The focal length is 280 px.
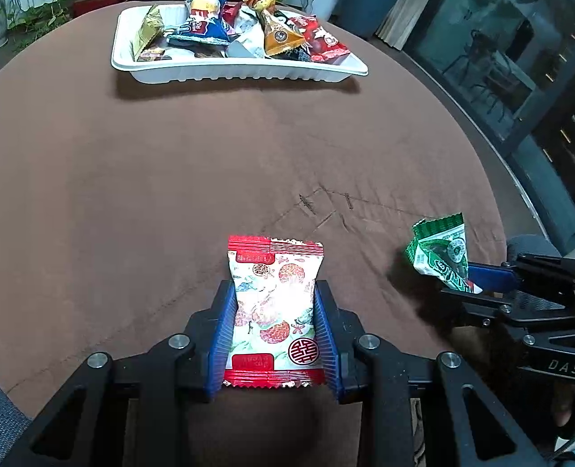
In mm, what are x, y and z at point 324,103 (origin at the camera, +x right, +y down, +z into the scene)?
(42, -146, 290)

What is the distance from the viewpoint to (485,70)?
80.39 inches

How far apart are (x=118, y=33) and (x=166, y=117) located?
13.8 centimetres

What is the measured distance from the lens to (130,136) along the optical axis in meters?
0.19

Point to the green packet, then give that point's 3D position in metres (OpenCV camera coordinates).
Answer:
[439, 254], at (0.105, 0.016, 0.172)

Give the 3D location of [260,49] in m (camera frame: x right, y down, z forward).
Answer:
(-0.029, -0.206, 0.263)

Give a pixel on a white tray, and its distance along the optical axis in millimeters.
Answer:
(237, 73), 255 millimeters

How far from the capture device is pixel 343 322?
10.0 centimetres

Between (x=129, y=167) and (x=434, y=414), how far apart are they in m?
0.22

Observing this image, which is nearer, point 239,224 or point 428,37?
point 239,224

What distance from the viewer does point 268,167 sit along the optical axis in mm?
215

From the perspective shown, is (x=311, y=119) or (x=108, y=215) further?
(x=311, y=119)

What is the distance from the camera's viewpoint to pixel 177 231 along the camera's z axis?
0.541ft

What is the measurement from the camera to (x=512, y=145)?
1926 millimetres

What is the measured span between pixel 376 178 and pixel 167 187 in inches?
7.08

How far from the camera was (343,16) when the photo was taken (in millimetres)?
2006

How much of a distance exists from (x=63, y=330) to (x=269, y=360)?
116 mm

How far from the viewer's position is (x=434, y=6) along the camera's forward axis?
6.461ft

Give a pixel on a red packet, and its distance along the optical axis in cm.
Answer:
(275,299), 12.6 cm

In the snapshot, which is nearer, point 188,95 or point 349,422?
point 349,422

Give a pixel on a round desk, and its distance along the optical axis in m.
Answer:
(148,183), 0.175 m
